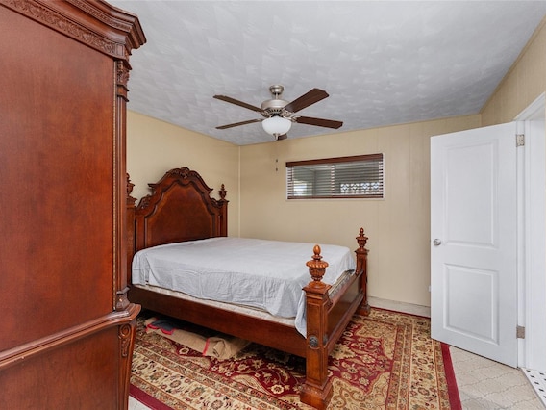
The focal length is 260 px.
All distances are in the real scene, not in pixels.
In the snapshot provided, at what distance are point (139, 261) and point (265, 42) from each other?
247 centimetres

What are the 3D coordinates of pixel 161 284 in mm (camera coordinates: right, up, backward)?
(-1104, -790, -2629)

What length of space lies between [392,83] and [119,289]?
259cm

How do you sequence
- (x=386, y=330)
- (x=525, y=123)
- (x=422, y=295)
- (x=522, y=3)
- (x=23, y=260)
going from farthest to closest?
(x=422, y=295)
(x=386, y=330)
(x=525, y=123)
(x=522, y=3)
(x=23, y=260)

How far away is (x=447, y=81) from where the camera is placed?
2250mm

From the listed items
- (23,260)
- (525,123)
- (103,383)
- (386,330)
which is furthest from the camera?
(386,330)

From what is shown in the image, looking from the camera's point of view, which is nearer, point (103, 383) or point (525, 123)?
point (103, 383)

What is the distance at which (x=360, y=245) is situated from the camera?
3.12 meters

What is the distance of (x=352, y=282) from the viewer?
2656 mm

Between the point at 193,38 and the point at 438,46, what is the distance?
171 centimetres

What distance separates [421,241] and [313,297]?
229 cm

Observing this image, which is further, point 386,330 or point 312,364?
point 386,330

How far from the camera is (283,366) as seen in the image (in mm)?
2160

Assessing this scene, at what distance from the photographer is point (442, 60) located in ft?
6.31

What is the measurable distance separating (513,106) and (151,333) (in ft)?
13.1

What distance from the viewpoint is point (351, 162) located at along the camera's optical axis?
379 centimetres

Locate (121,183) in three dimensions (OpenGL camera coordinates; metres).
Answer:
(-0.63, 0.09, -1.12)

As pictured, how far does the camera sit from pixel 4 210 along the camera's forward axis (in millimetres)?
805

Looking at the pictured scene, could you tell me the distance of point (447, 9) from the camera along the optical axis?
1.41m

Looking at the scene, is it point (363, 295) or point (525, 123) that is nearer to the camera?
point (525, 123)

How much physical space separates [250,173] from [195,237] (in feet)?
5.05

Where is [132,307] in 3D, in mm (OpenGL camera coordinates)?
(-620, -454, -1178)

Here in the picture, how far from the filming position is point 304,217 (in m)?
4.18
